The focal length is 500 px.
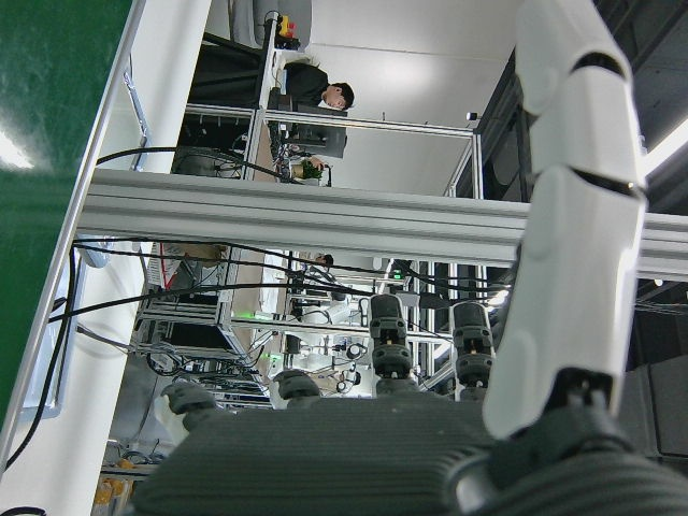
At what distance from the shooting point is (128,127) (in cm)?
82.3

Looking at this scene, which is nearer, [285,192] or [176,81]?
[285,192]

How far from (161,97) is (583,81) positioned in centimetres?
118.8

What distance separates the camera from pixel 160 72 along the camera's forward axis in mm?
1124

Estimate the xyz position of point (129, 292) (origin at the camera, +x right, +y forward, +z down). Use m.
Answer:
(-0.452, 1.043, 0.066)

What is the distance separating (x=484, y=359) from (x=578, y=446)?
5.49 inches

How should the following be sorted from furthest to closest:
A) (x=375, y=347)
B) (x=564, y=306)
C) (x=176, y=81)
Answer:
(x=176, y=81) → (x=375, y=347) → (x=564, y=306)

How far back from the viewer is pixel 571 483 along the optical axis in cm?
7.7

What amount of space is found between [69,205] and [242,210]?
0.556ft

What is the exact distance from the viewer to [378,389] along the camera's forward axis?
0.223 meters

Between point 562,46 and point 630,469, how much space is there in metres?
0.088

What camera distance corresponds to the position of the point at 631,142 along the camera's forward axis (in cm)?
9.8

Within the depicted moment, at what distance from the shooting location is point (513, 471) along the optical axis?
8.8cm

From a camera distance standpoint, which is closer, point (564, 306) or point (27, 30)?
point (564, 306)

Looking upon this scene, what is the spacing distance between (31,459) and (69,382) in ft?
0.442

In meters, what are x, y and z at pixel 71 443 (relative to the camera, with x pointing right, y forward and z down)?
(-0.462, 0.836, 0.306)

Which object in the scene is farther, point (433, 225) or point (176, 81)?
point (176, 81)

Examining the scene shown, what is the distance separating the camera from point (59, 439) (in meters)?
0.794

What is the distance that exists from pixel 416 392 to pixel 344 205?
36.0 cm

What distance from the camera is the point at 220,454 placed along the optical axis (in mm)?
93

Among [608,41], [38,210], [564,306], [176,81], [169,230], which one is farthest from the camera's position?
[176,81]

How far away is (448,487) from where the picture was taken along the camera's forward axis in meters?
0.086

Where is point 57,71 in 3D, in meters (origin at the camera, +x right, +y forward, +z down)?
(-0.163, 0.280, -0.107)
